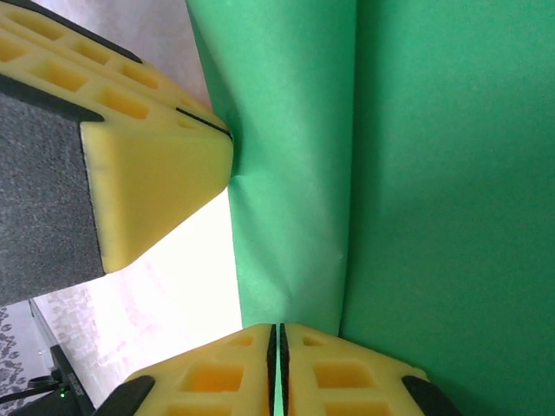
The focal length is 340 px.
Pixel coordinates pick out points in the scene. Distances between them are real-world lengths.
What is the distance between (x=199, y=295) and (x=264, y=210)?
0.205ft

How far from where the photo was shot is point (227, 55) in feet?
0.267

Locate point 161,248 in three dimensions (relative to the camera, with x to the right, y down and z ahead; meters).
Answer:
(-0.050, 0.016, 0.147)

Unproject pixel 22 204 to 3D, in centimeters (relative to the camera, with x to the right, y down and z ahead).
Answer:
(-4.6, -0.1, 6.1)

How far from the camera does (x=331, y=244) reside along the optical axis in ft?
0.243

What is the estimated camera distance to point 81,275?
0.074 meters

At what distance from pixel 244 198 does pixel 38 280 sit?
49 millimetres

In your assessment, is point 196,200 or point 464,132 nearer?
point 464,132

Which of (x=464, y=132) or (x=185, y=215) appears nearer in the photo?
(x=464, y=132)

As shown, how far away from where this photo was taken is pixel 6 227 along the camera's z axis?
0.207ft

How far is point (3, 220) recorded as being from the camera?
0.204 ft

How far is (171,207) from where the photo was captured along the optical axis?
0.078 m

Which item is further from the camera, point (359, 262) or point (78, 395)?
point (78, 395)

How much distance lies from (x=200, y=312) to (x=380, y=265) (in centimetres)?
8.7

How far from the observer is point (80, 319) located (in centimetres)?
31.5

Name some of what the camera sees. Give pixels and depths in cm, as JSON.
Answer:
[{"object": "green sheet", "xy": [416, 173], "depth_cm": 5.9}]

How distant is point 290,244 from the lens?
0.082 metres
